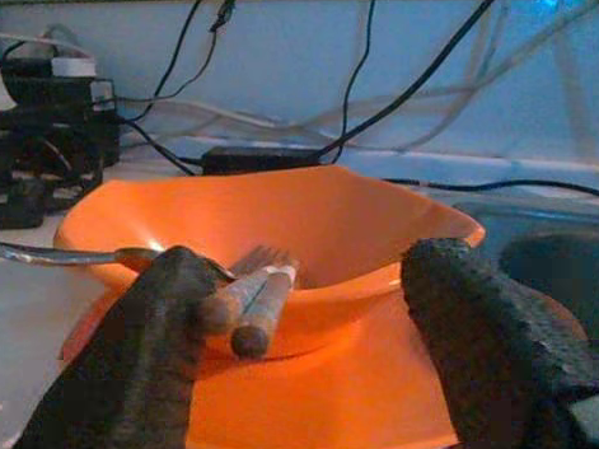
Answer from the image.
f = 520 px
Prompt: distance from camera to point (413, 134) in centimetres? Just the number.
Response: 57.5

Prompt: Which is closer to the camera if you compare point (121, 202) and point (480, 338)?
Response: point (480, 338)

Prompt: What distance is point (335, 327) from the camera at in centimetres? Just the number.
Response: 21.6

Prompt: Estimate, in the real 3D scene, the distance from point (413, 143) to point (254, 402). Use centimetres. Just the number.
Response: 43.4

